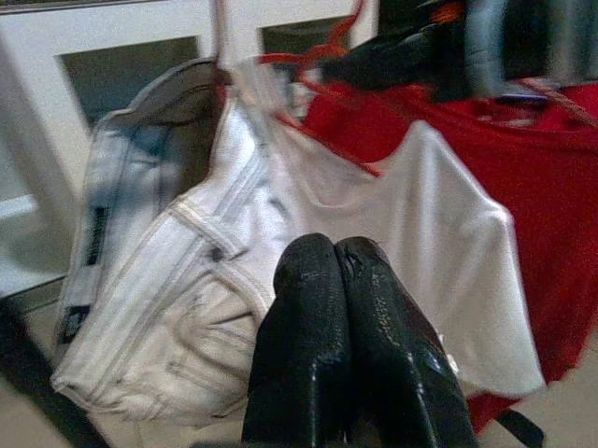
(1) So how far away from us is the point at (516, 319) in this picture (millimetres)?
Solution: 286 mm.
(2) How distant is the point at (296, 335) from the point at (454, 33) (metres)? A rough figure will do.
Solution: 0.21 m.
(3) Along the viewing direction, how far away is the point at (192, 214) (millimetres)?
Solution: 194 mm.
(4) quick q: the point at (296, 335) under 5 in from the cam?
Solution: Yes.
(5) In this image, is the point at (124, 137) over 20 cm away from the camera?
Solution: Yes.
